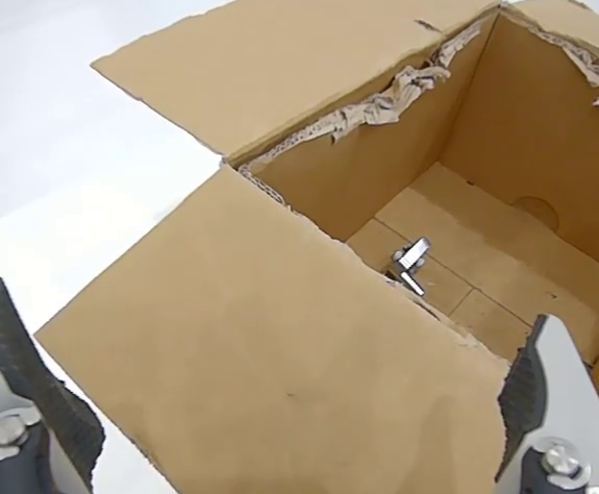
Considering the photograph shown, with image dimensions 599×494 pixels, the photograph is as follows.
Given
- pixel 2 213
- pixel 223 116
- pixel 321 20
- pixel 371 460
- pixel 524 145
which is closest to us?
pixel 371 460

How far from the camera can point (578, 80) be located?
0.403 meters

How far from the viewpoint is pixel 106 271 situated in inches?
8.67

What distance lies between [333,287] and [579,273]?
337mm

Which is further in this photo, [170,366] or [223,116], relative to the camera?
[223,116]

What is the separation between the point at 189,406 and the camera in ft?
0.614

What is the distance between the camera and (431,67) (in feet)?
1.215

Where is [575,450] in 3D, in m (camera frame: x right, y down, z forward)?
(0.046, 0.034, 0.081)

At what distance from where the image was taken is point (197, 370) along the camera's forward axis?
0.195 meters

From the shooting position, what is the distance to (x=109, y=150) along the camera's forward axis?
1.465 meters

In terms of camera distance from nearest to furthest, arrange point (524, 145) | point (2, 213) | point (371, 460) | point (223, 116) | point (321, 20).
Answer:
1. point (371, 460)
2. point (223, 116)
3. point (321, 20)
4. point (524, 145)
5. point (2, 213)

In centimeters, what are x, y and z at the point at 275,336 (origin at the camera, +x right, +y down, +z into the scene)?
(-1.0, 3.6, 20.3)

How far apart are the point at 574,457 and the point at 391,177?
14.80 inches

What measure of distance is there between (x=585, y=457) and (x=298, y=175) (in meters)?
0.241

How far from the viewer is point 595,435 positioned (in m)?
0.086

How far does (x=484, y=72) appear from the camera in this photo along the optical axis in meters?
0.455

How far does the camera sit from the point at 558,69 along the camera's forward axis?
40.9cm

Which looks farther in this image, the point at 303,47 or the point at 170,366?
the point at 303,47

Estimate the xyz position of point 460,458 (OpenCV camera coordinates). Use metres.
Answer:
(0.059, 0.076, 0.176)

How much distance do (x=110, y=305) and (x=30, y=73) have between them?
1755mm

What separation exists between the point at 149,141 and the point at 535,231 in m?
1.272

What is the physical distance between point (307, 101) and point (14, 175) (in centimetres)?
133.0

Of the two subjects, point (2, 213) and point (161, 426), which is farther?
point (2, 213)
